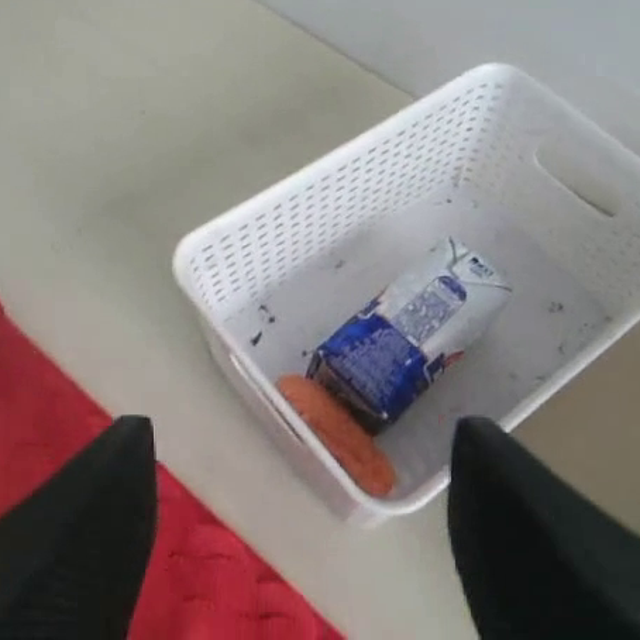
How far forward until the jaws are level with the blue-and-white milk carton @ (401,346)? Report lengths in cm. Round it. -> 18 centimeters more.
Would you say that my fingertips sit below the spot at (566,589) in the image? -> No.
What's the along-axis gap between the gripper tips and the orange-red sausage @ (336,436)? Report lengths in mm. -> 172 millimeters or so.
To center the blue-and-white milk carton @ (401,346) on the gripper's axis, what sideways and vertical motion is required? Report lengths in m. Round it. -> The gripper should go 0.05 meters to the right and 0.07 meters down.
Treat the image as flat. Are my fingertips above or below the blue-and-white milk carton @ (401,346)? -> The fingertips appear below the blue-and-white milk carton @ (401,346) in the image.
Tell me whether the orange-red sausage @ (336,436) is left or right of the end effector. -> I'd say right.
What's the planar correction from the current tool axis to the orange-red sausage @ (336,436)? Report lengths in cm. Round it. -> The in-plane displacement from the gripper axis to the orange-red sausage @ (336,436) amounts to 2 centimeters to the right and 11 centimeters down.
